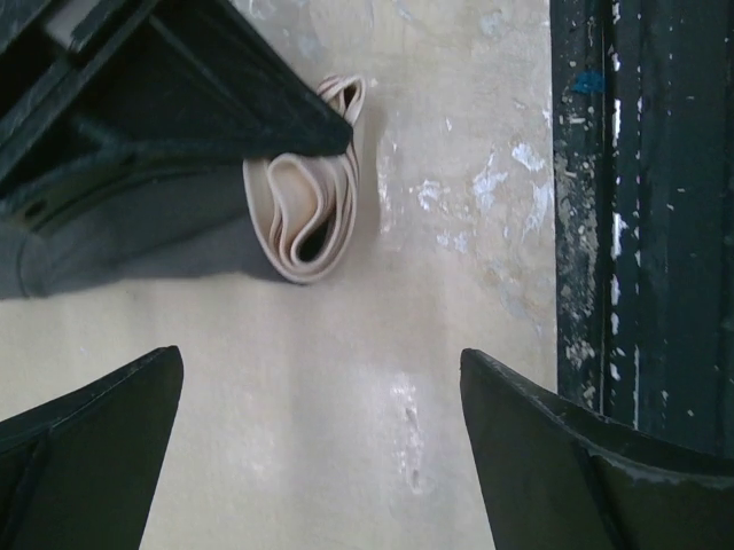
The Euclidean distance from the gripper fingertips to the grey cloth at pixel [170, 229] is 12cm.
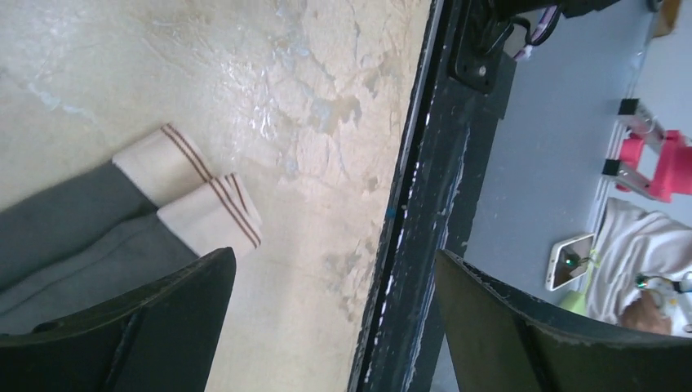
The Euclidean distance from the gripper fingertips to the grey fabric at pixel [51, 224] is 14cm.
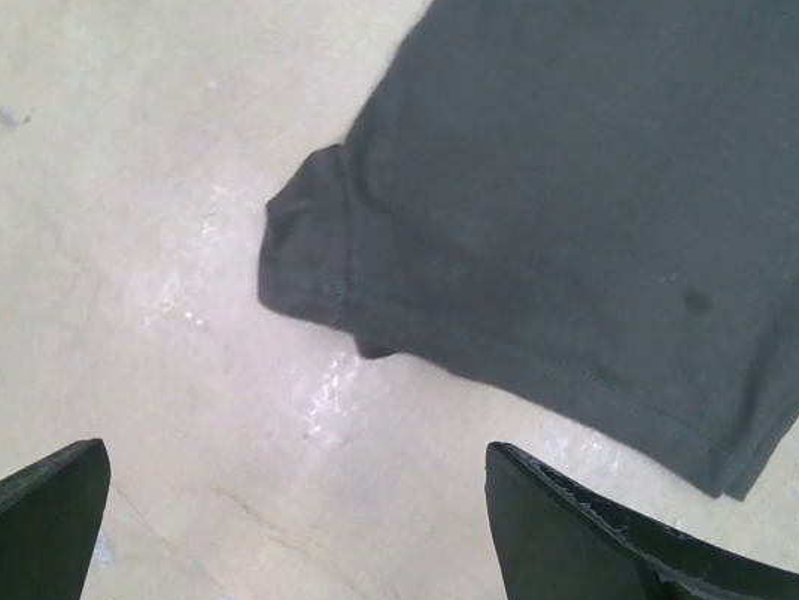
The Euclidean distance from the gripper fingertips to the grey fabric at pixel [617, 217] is 14cm.
